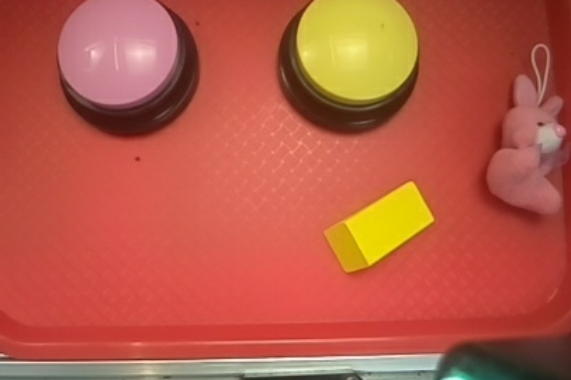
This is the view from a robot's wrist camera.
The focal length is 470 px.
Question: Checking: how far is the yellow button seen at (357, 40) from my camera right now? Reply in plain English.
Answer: In camera coordinates, the yellow button seen at (357, 40) has a depth of 25.8 cm.

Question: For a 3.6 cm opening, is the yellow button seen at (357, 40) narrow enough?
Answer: No

